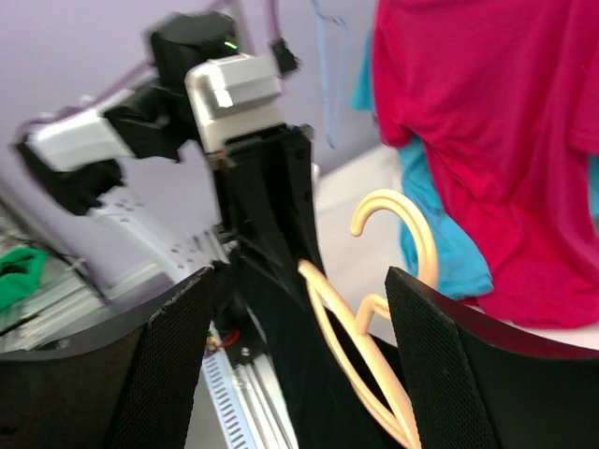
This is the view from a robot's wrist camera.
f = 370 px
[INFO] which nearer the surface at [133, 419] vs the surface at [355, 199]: surface at [133, 419]
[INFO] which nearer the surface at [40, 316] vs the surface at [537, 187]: surface at [537, 187]
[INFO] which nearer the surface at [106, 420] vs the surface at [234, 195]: surface at [106, 420]
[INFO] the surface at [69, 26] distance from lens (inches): 24.2
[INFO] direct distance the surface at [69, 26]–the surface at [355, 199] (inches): 25.0
